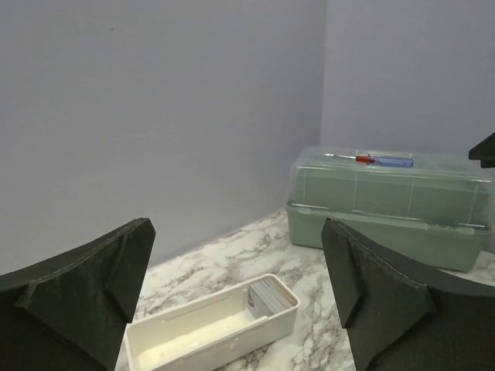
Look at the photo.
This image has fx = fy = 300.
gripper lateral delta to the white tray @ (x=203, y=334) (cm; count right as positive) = -7.2
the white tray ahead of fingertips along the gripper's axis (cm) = 5.8
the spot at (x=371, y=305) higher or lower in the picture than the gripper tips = lower
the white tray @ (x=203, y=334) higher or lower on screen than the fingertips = lower
